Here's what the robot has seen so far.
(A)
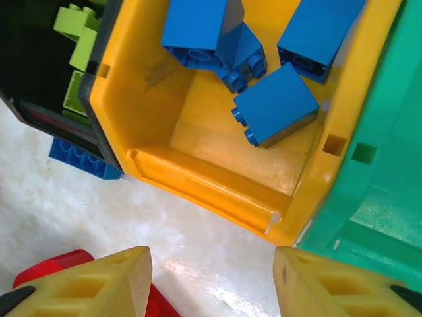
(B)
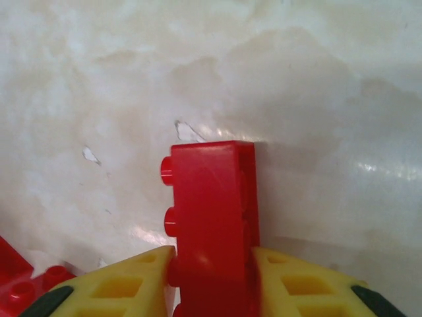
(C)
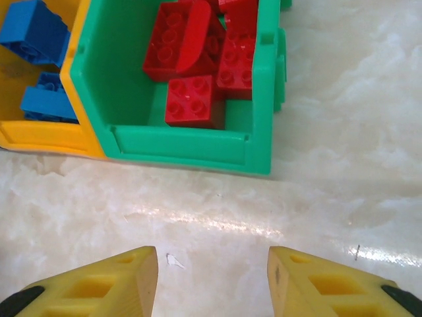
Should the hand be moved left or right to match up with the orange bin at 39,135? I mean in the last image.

Left

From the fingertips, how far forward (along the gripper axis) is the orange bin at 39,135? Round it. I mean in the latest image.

5 inches

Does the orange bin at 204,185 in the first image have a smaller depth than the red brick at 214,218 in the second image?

No

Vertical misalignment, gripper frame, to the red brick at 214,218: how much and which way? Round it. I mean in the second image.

1 inch up

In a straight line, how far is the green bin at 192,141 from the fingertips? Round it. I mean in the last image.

3 inches

